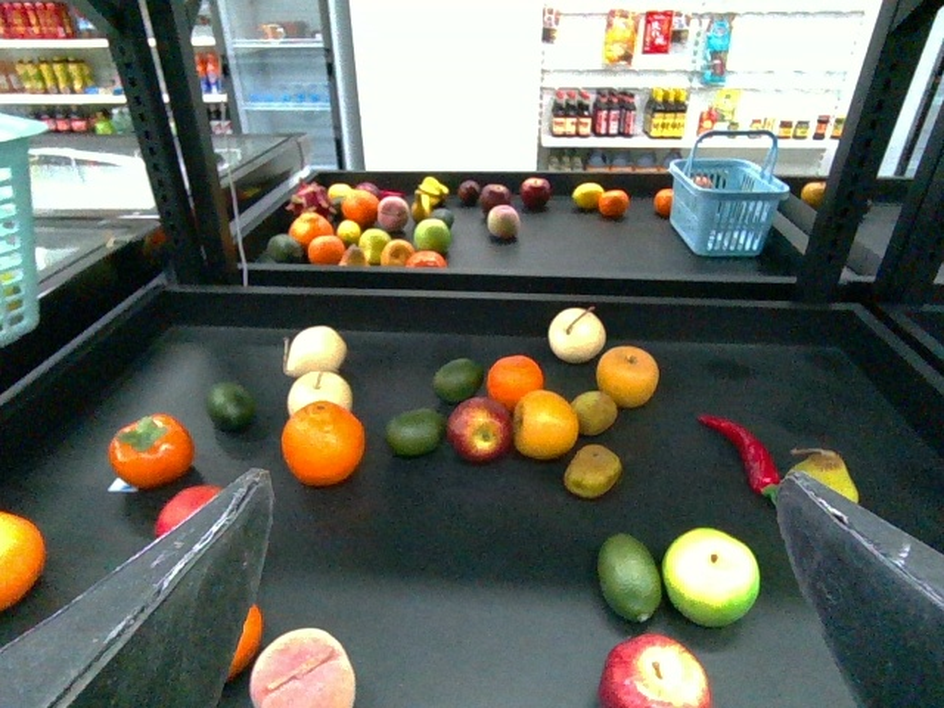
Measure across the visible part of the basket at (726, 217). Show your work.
Physical size ≈ 24.4 cm
Opposite edges: (674, 193), (788, 193)
Apparent size = 788 - 674 = 114 px
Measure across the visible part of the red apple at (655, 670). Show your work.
Physical size ≈ 7.5 cm
Opposite edges: (604, 670), (704, 670)
Apparent size = 704 - 604 = 100 px
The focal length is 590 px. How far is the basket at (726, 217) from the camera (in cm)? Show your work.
Depth = focal length * physical size / apparent size = 590 * 24.4 / 114 = 126.3 cm
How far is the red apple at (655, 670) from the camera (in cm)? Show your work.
Depth = focal length * physical size / apparent size = 590 * 7.5 / 100 = 44.2 cm
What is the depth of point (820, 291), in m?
0.949
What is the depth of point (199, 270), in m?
1.081
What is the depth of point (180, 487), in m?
0.710
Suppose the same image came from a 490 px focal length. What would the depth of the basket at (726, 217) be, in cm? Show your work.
Depth = focal length * physical size / apparent size = 490 * 24.4 / 114 = 104.9 cm
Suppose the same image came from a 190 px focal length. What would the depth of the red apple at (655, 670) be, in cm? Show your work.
Depth = focal length * physical size / apparent size = 190 * 7.5 / 100 = 14.2 cm
